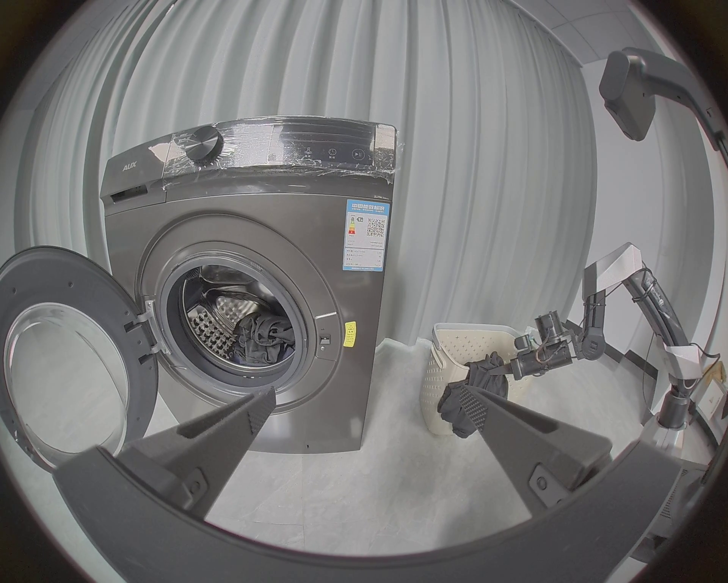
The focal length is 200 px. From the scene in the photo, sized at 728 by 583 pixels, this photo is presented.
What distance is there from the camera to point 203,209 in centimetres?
24.5

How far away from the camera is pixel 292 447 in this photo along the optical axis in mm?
479

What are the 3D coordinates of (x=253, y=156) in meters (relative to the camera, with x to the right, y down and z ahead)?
(-0.160, -0.193, 0.227)

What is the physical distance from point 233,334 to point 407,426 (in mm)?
714

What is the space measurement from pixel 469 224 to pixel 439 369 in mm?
799

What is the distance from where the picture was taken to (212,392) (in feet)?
1.225

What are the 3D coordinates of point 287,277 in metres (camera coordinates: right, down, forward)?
(-0.127, -0.021, 0.317)

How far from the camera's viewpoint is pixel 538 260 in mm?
1143

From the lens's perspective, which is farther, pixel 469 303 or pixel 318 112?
pixel 469 303

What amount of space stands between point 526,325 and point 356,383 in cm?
164.8

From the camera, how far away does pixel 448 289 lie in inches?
41.26

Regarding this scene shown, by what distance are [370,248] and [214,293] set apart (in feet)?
2.023

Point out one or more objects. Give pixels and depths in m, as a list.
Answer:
- washing machine [250,229]: 0.276 m
- basket [448,333]: 0.718 m

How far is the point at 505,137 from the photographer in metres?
0.761

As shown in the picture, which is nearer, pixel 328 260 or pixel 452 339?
pixel 328 260

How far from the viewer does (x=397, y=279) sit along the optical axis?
106.1 centimetres

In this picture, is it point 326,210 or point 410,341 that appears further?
point 410,341

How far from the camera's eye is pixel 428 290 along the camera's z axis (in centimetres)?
106.6
